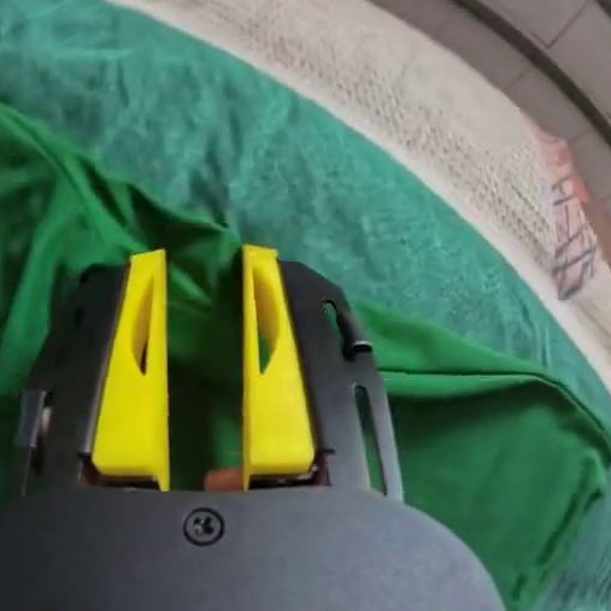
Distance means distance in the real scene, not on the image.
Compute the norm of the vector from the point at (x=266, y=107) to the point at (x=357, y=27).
0.260 m.
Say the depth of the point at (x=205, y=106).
0.250 m.
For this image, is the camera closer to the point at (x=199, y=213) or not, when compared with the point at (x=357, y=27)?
Yep.
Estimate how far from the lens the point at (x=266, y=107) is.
0.268 m.
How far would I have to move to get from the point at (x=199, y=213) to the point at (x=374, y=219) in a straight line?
0.141 m.
